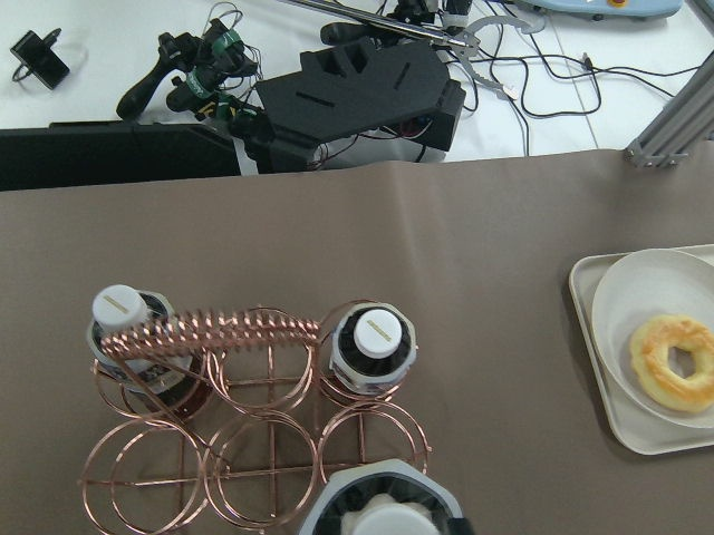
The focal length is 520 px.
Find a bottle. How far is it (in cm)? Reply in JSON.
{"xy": [373, 356], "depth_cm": 34.1}
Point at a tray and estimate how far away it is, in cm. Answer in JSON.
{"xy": [643, 434], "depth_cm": 53.8}
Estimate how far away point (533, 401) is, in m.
0.546
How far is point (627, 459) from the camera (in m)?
0.528
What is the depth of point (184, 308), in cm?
56.3
